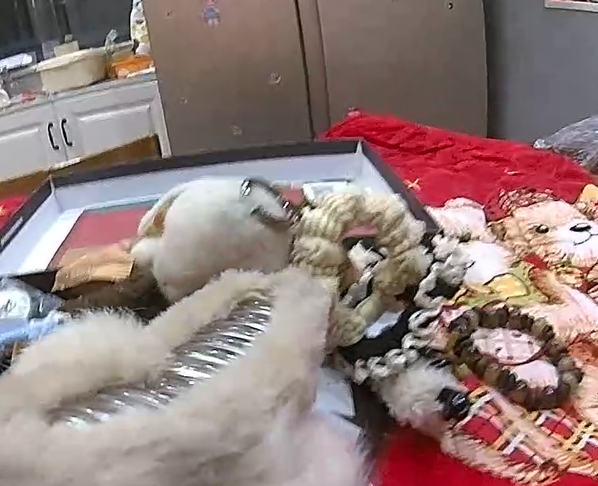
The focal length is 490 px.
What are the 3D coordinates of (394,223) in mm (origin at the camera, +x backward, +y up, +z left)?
(-196, 9, -39)

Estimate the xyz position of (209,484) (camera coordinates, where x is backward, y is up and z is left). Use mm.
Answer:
(-71, -39, 14)

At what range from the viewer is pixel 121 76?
1.70m

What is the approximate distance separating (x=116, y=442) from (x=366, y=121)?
0.54m

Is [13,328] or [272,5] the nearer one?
[13,328]

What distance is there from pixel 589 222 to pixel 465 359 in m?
0.21

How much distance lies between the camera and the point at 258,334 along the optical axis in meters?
0.10

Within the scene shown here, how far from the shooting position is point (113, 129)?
1.65 meters

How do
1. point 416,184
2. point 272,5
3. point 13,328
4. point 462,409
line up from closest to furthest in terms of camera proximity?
1. point 462,409
2. point 13,328
3. point 416,184
4. point 272,5

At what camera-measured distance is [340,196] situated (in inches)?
7.73

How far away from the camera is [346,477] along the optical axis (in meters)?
0.09

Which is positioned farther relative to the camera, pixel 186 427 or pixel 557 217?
pixel 557 217

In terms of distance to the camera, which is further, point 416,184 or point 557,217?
point 416,184

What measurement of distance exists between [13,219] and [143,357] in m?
0.35

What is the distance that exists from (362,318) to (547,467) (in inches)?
4.13

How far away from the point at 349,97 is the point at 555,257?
101.8cm

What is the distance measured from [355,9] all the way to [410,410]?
1.20 m

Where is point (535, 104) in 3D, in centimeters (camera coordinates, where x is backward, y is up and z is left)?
(-110.8, 37.3, -61.5)

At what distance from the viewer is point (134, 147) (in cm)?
64.5

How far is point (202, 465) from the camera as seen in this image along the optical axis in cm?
7.1

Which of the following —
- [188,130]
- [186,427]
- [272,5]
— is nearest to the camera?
[186,427]

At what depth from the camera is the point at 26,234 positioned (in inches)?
14.55

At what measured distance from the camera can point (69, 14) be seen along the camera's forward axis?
1856 mm
